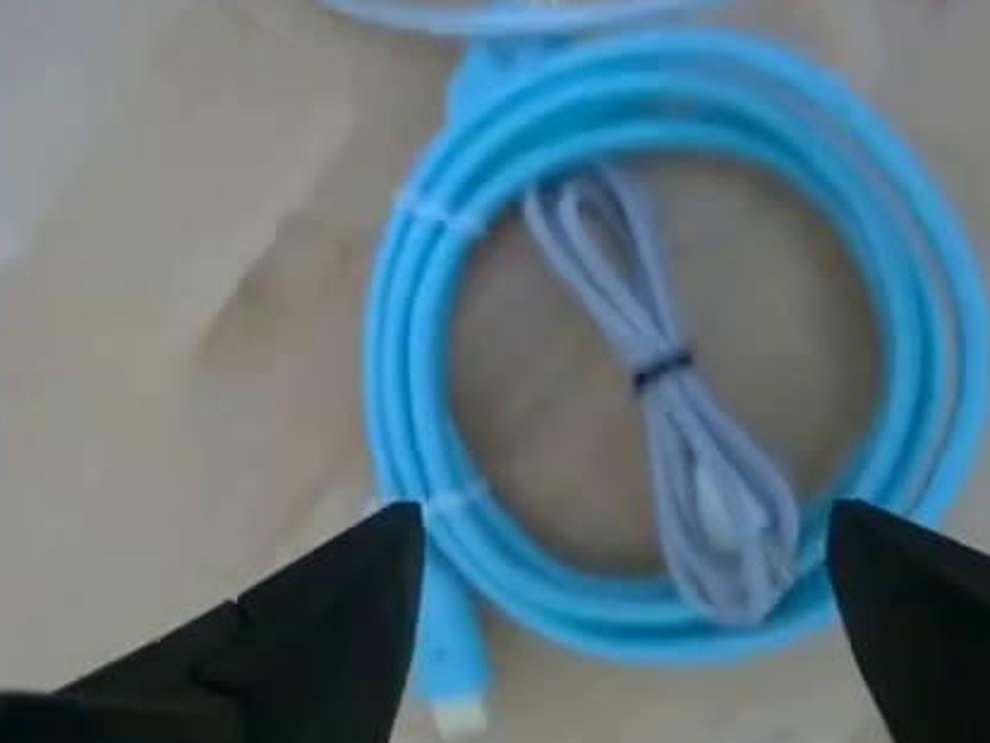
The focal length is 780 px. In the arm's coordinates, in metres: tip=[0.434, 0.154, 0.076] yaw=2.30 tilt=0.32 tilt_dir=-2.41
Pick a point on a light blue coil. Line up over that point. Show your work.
Light blue coil: pixel (665, 92)
Where the gripper would land: (596, 460)
Error right in the image: about 0.014 m
Error up in the image: about 0.079 m
Image right, in the arm's axes = (cos(yaw), sin(yaw)) = (cos(2.30), sin(2.30)) = (-0.666, 0.746)
Image up, in the arm's axes = (-sin(yaw), cos(yaw)) = (-0.746, -0.666)
Move = error right * image right + error up * image up = 0.014 * (-0.666, 0.746) + 0.079 * (-0.746, -0.666) = (-0.068, -0.042) m
Target = tip + move = (0.434, 0.154) + (-0.068, -0.042) = (0.366, 0.112) m
Distance to move = sqrt((-0.068)^2 + (-0.042)^2) = 0.080 m
Lined up before the move (within 0.02 m)? 0.080 >= 0.02, so no
